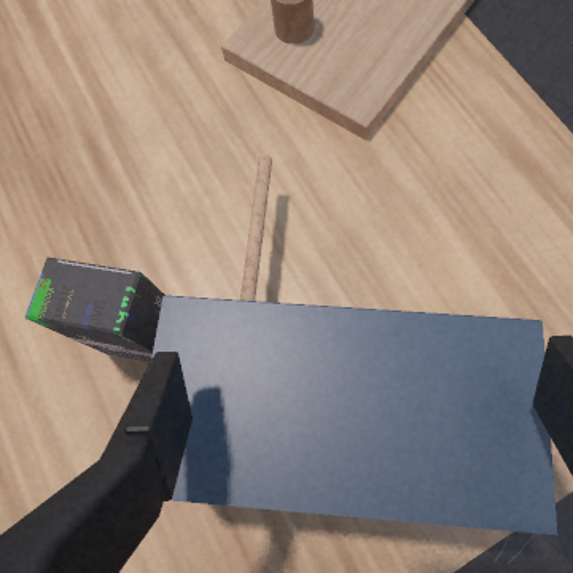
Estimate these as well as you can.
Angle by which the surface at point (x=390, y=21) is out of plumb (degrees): 90
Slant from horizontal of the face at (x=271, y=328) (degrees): 0
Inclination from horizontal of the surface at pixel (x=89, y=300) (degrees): 0
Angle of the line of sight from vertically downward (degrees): 19
